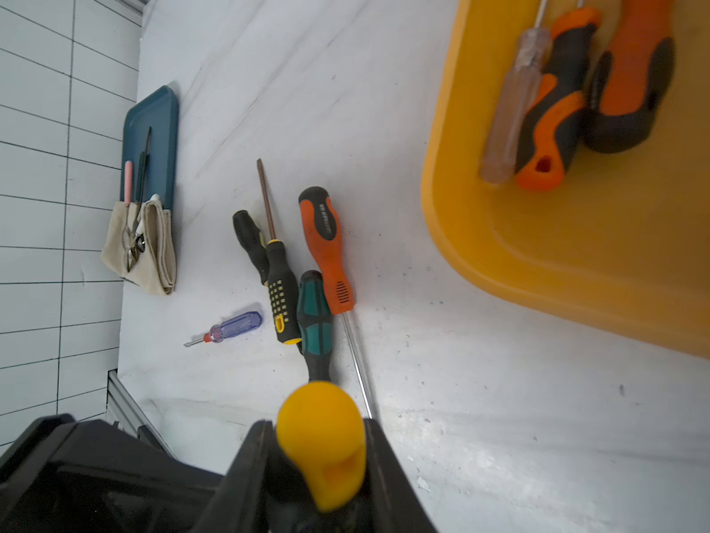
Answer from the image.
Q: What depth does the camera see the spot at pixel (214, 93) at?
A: 38.1 cm
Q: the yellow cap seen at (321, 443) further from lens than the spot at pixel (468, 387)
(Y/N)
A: N
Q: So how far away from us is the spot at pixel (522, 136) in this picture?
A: 16.6 cm
